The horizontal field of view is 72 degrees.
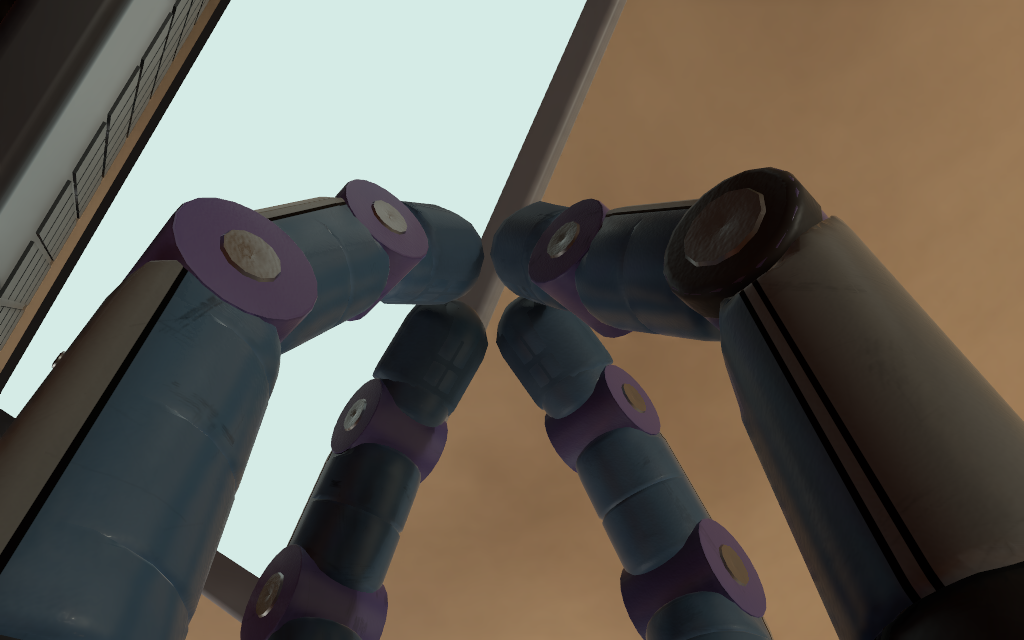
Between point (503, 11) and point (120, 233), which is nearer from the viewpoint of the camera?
point (503, 11)

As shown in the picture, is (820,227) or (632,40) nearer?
(820,227)

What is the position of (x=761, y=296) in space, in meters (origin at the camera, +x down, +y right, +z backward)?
(-0.003, 0.029, -0.083)

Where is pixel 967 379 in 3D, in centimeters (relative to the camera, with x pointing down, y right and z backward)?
(0.6, 4.3, -6.7)

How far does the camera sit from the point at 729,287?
9.1 cm

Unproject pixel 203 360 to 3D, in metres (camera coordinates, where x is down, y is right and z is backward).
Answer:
(0.004, -0.034, -0.077)

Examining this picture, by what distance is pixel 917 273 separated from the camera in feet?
2.57

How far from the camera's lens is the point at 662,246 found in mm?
107

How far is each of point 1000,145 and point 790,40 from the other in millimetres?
302

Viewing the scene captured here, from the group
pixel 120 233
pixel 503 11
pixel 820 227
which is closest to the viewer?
pixel 820 227

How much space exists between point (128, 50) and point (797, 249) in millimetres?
213

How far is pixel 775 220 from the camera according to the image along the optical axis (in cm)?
9.0

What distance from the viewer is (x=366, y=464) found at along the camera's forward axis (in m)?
0.15

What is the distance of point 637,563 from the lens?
5.81 inches

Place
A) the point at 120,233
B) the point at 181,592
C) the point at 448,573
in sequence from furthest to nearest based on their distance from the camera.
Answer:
the point at 448,573, the point at 120,233, the point at 181,592

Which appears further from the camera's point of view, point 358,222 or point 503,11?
point 503,11

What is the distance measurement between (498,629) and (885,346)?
760 millimetres

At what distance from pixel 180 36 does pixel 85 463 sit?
341 mm

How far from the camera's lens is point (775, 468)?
73 millimetres

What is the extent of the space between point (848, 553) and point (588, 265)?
0.231 feet

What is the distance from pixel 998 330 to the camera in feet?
2.79

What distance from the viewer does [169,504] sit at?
64mm

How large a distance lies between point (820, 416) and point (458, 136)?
0.715 ft
